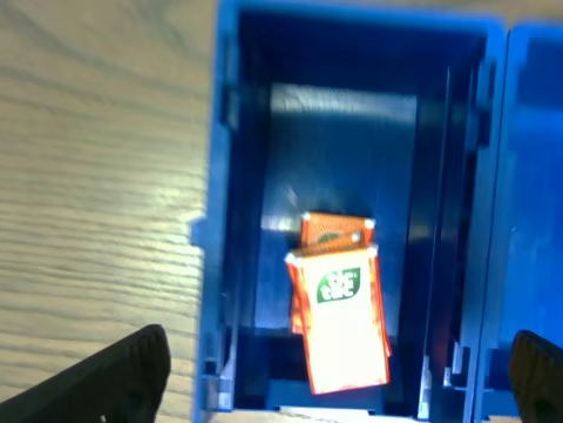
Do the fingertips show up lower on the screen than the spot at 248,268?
yes

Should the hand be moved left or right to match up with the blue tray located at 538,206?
right

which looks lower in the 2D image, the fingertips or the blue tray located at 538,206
the fingertips

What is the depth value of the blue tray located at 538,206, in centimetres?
21.6 cm

